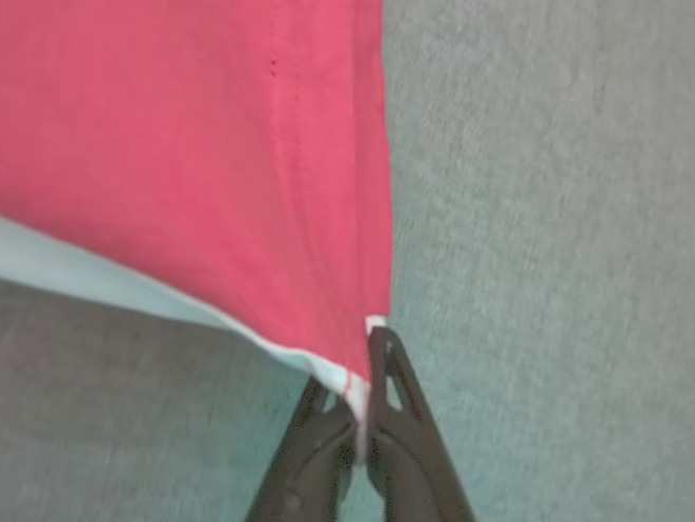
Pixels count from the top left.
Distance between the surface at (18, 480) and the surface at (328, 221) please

3.2 inches.

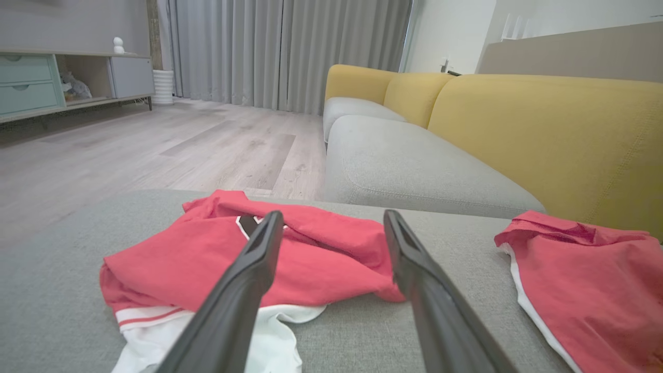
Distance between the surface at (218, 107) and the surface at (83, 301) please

129.7 inches.

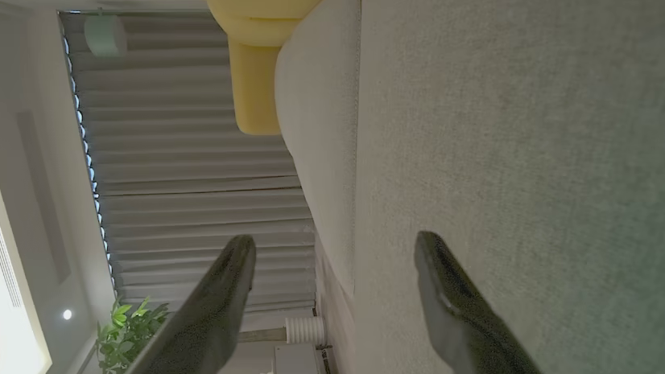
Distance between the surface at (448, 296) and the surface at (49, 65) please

160.1 inches.

